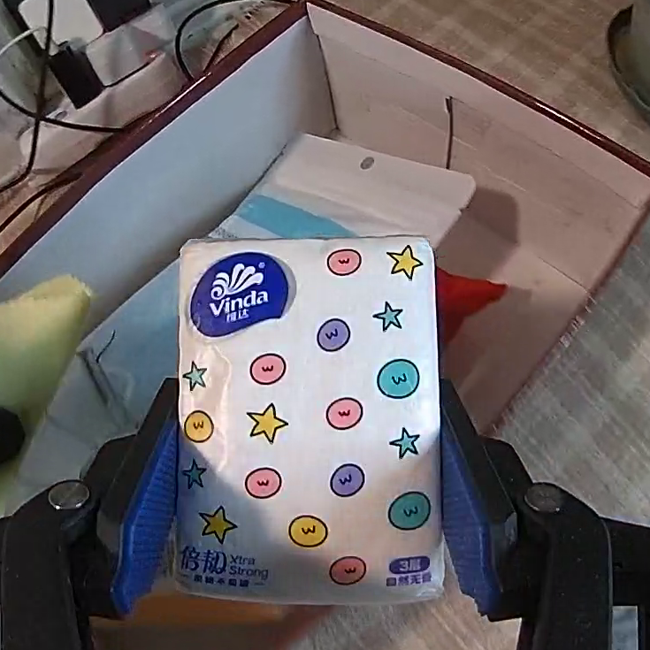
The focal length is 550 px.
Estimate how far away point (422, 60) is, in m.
0.223
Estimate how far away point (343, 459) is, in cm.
9.4
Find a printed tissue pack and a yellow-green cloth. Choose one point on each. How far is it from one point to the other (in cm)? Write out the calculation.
Printed tissue pack: at (309, 356), depth ≈ 10.0 cm
Yellow-green cloth: at (10, 353), depth ≈ 13.5 cm
Gap across the image ≈ 8.3 cm
Depth gap = 13.5 − 10.0 = 3.5 cm
Distance = √(gap across the image² + depth gap²) = √(8.3² + 3.5²) = 9.0 cm
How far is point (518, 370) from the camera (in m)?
0.242
